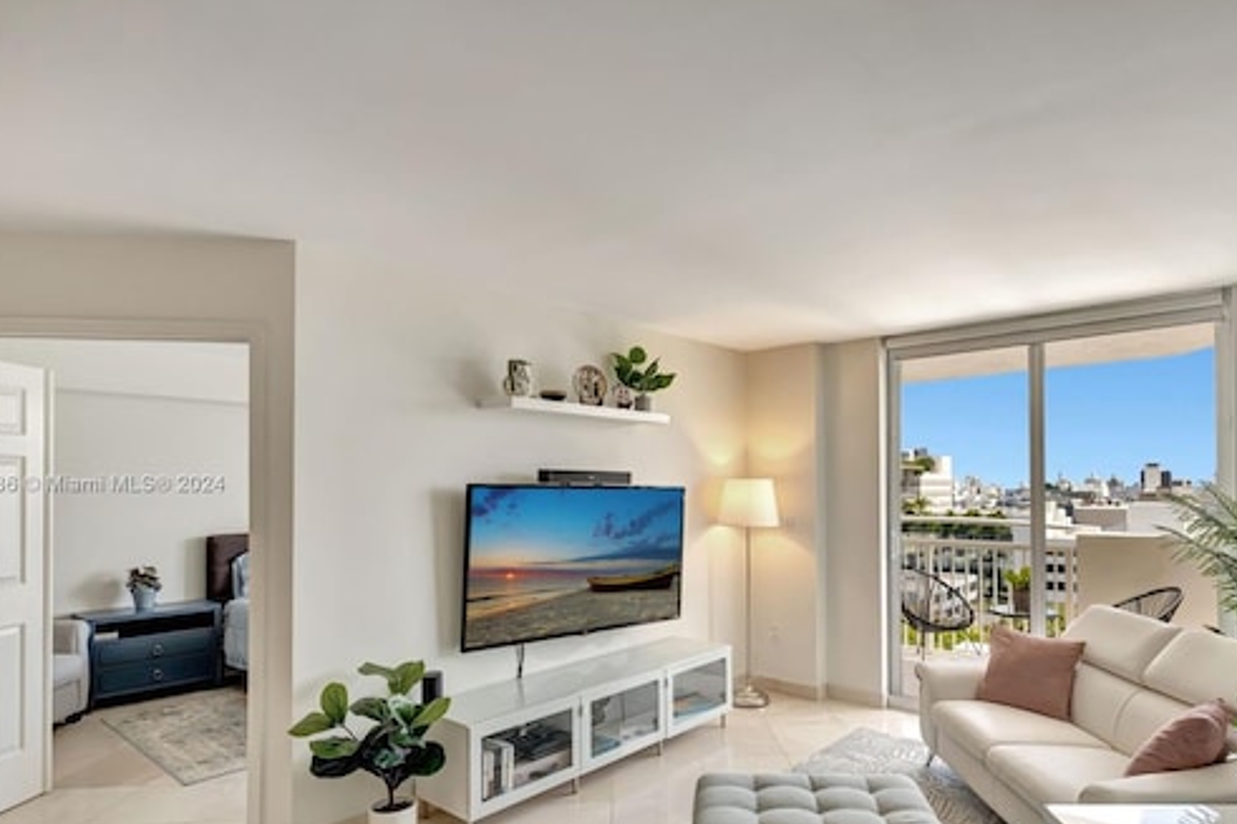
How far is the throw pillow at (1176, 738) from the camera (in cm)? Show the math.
Edges: (1127, 766), (1229, 749)
Physical size ≈ 32.9 cm
Apparent size = √((1229 - 1127)² + (766 - 749)²) = 103 px
Focal length ≈ 700 px
Depth = focal length · physical size / apparent size = 700 · 32.9 / 103 = 223.6 cm
